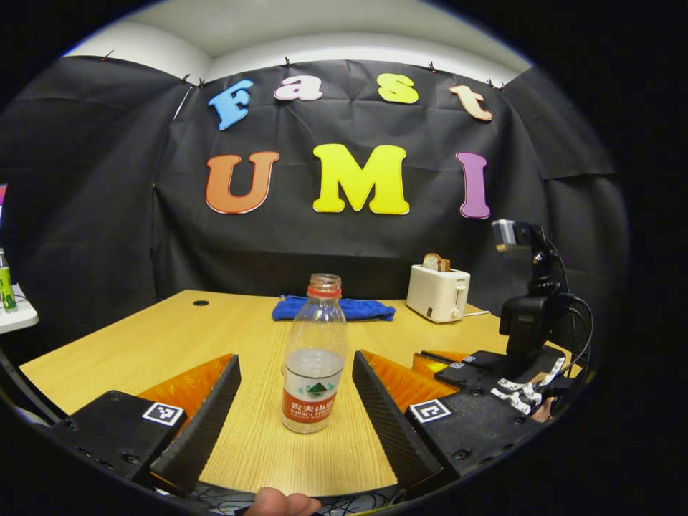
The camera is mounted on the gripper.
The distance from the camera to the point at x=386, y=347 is 428 mm.
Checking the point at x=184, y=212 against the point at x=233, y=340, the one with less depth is the point at x=233, y=340.
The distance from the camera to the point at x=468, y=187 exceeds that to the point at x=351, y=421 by 552 mm.
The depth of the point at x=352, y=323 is 554 mm.
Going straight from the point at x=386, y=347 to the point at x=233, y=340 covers 308 mm.
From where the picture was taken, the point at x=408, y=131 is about 758 mm away.
